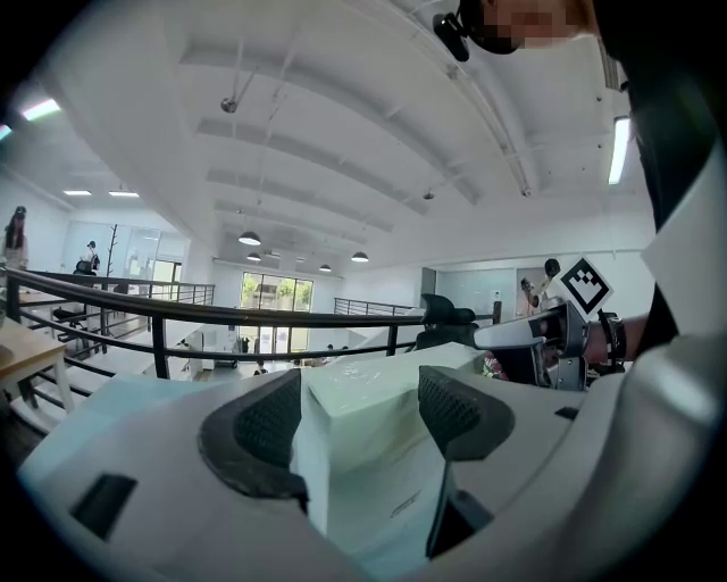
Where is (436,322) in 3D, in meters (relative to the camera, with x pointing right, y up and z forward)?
(0.457, -0.225, 0.950)

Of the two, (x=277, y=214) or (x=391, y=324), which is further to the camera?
(x=277, y=214)

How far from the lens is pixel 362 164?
3.153 meters

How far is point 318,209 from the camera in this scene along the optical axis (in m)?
4.857

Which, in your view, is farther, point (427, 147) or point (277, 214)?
point (277, 214)

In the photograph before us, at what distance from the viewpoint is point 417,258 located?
195.12 inches

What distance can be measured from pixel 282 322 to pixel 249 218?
5922 millimetres

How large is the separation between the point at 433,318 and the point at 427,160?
114.90 inches

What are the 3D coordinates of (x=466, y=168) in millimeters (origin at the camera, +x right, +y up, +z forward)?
(2071, 2253, 2628)

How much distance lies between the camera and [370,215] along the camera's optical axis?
5.283 meters

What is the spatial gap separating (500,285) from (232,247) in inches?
370.11

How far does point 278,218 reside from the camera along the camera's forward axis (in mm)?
5130

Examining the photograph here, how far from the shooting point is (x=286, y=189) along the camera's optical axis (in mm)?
3989

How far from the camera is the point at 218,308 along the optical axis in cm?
66.2

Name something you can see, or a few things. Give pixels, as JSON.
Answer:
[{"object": "box", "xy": [364, 454]}]

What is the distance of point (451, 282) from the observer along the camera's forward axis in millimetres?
5663

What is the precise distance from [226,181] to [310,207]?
2.403m

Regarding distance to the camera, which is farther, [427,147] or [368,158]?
[368,158]
